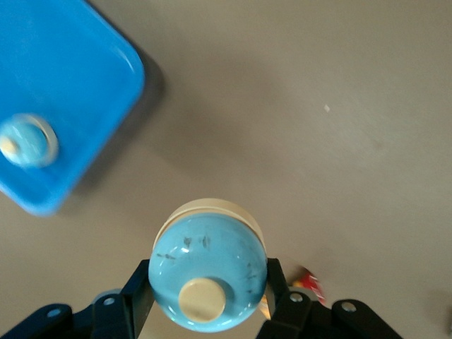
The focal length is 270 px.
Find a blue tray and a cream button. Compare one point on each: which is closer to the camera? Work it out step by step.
Blue tray: at (71, 72), depth ≈ 32.6 cm
Cream button: at (201, 296), depth ≈ 11.1 cm
Compare the depths: 11.1 < 32.6
Closer to the camera: cream button
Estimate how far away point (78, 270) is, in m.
0.415
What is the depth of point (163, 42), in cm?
30.3
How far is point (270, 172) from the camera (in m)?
0.325
